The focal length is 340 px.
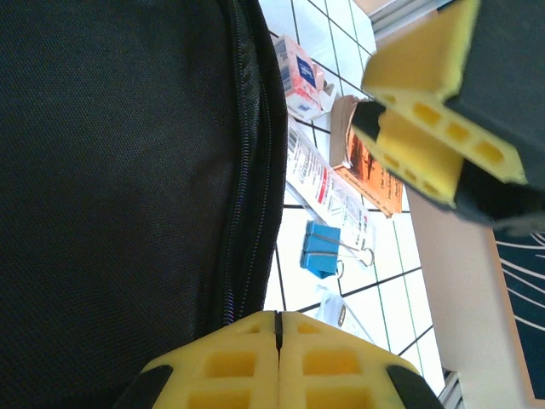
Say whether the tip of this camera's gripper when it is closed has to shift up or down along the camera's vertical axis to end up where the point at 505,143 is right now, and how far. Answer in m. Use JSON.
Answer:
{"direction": "up", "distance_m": 0.053}

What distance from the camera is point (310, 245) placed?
0.34 m

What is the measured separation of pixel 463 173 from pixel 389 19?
690mm

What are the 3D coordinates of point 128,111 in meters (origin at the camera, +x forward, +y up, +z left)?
(0.168, 0.048, 0.071)

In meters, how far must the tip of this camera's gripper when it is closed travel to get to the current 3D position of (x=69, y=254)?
0.09

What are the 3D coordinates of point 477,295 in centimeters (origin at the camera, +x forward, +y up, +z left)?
(61.3, -16.3, -37.9)

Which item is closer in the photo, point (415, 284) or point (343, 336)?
point (343, 336)

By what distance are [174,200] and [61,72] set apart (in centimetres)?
7.5

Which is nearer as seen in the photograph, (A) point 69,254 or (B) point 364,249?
(A) point 69,254

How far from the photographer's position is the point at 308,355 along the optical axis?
7.1cm

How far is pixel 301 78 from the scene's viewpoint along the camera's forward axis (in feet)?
1.11

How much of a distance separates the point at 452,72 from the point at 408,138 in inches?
2.64

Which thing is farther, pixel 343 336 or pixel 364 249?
pixel 364 249

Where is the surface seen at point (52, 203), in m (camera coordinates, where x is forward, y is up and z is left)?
(0.132, 0.001, 0.086)

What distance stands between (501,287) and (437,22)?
63.3cm

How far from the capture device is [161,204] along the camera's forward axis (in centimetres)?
16.8

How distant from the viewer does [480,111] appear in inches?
3.83

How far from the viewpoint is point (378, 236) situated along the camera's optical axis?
19.10 inches

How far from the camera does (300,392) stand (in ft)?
0.19

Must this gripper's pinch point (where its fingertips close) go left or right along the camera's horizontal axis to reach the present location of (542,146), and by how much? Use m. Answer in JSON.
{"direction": "right", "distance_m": 0.075}

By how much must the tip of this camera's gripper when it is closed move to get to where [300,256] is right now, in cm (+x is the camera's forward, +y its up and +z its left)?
(23.8, -1.5, -2.7)

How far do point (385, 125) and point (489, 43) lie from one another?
0.223ft

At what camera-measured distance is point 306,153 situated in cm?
36.6

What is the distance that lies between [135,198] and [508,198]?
17.2 centimetres

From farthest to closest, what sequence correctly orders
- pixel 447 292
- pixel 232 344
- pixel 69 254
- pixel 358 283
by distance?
pixel 447 292
pixel 358 283
pixel 69 254
pixel 232 344

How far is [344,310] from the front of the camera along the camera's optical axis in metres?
0.34

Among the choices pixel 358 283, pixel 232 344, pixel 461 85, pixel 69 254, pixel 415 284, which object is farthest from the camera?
pixel 415 284
